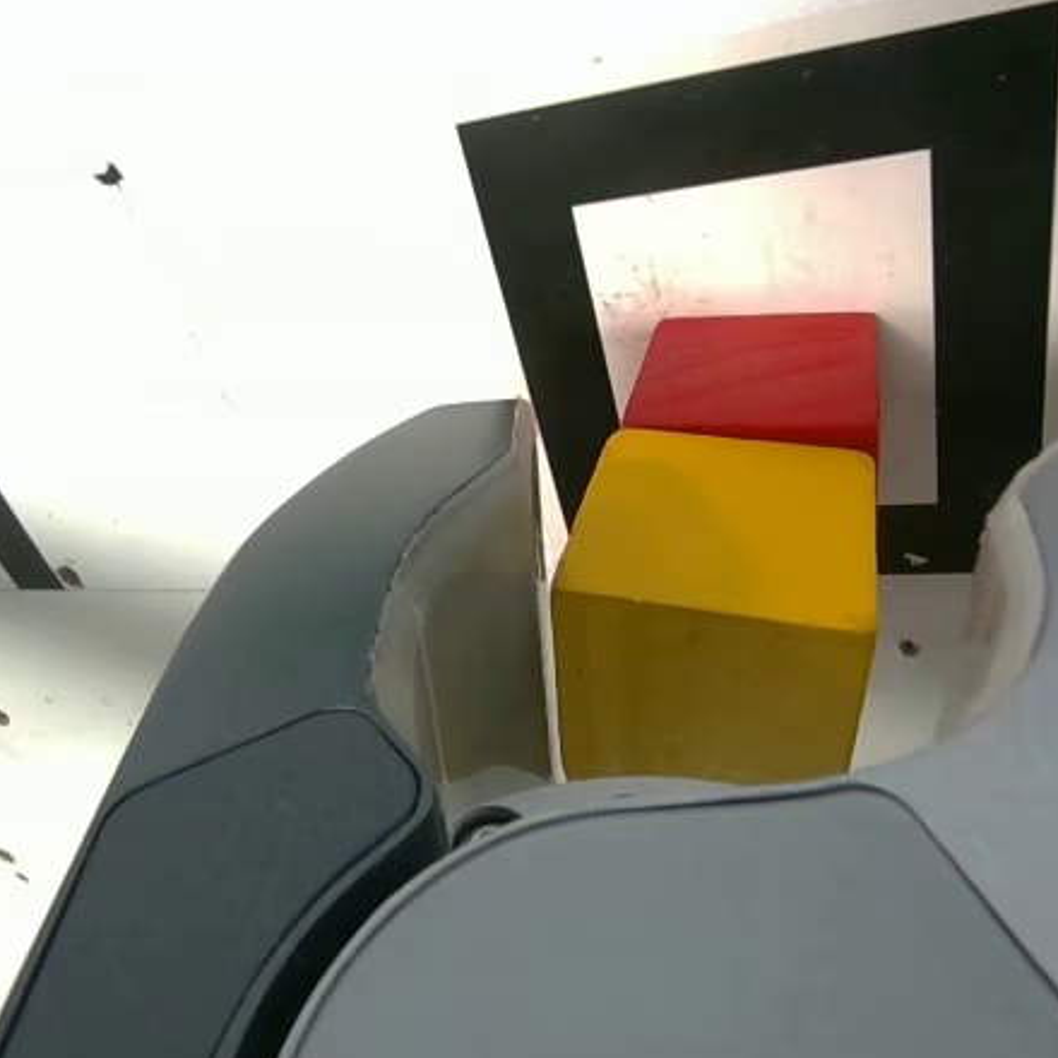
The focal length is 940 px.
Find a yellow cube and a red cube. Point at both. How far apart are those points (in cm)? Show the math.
Yellow cube: at (712, 597), depth ≈ 11.7 cm
Red cube: at (734, 376), depth ≈ 15.9 cm
Gap in the image plane ≈ 3.5 cm
Depth gap = 15.9 − 11.7 = 4.2 cm
Straight-line distance = √(gap in the image plane² + depth gap²) = √(3.5² + 4.2²) = 5.5 cm
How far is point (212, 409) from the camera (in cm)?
22.9
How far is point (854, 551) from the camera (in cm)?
12.1
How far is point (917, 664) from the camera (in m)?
0.212
